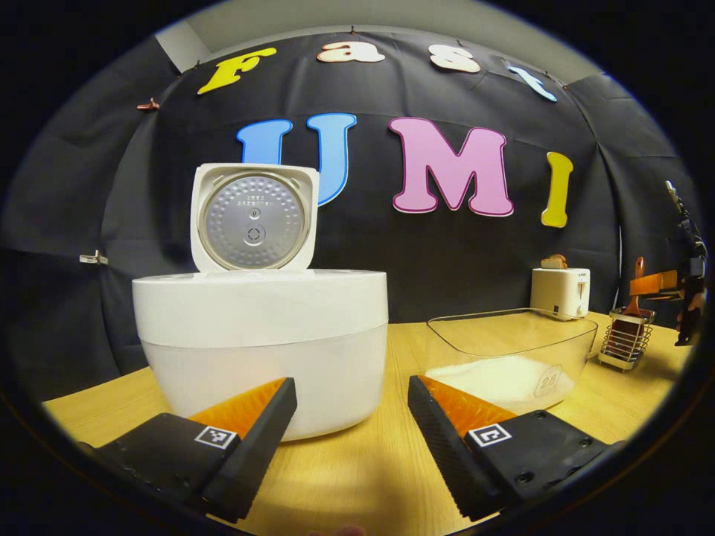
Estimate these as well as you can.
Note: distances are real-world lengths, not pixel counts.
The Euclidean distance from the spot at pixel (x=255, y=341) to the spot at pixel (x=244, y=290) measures 38 mm.
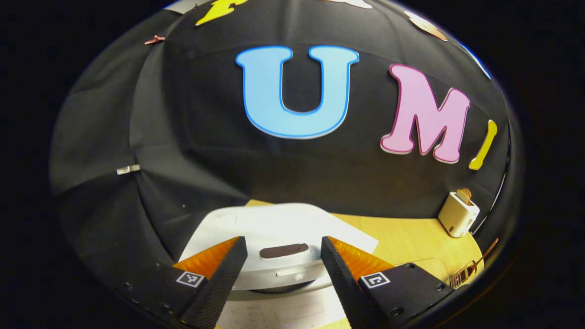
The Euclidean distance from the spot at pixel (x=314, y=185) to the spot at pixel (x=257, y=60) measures 478 mm.
